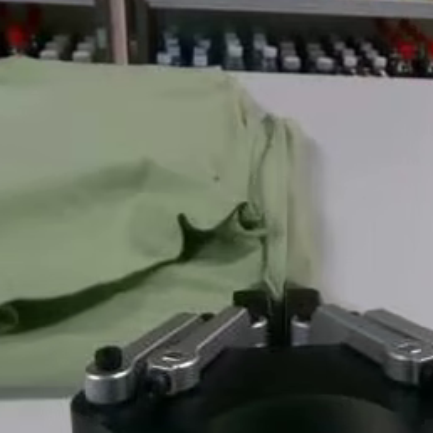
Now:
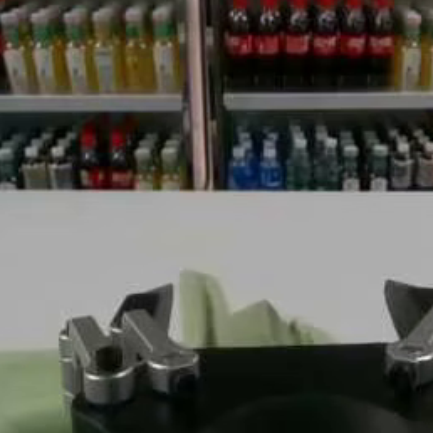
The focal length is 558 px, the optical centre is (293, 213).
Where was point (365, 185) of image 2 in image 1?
hidden
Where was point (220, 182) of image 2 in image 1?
hidden
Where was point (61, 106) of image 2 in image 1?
out of view
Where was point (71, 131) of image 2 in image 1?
out of view
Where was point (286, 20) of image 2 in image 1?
out of view
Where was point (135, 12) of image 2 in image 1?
out of view
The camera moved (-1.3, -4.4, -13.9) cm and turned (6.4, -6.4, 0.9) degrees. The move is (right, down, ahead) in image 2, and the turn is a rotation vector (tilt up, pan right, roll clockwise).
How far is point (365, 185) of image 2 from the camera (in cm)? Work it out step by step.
In image 1: hidden, so can't triangulate
Depth by eye: about 152.6 cm
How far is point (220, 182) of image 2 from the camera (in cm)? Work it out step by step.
In image 1: hidden, so can't triangulate
Depth by eye: about 148.0 cm
